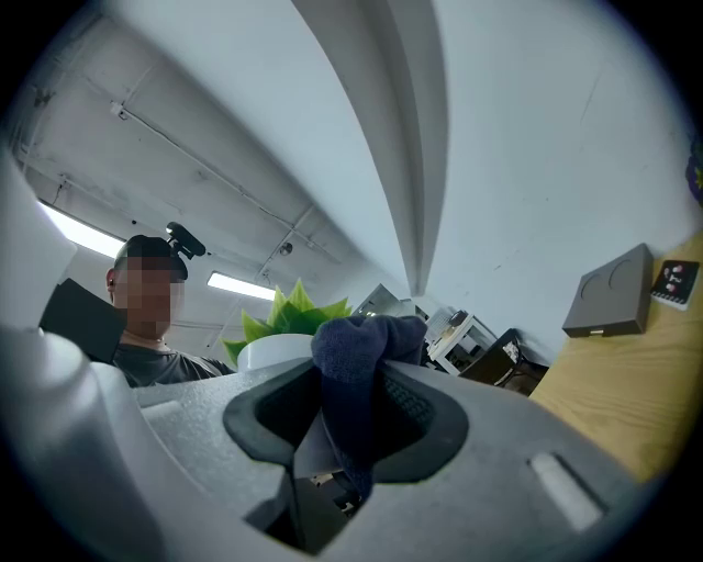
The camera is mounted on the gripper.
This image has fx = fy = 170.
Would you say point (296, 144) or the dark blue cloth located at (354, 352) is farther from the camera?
point (296, 144)
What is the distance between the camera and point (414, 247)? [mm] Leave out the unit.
1175
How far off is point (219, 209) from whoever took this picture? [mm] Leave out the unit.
1485
